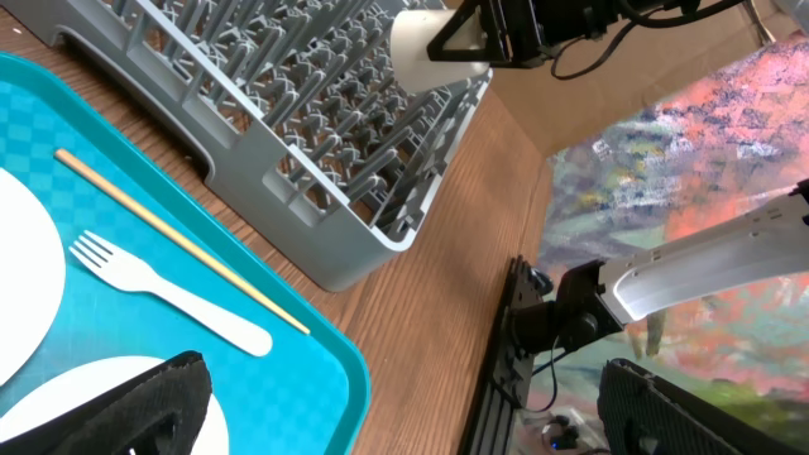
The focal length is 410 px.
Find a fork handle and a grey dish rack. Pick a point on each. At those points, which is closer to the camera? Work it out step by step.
Fork handle: at (250, 339), depth ≈ 33.8 cm
Grey dish rack: at (259, 75), depth ≈ 45.1 cm
Depths: 33.8 < 45.1
Closer to the camera: fork handle
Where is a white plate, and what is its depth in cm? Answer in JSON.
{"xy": [94, 378], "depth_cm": 23.4}
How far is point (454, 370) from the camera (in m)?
0.502
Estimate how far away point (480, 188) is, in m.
0.724
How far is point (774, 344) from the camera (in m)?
1.011
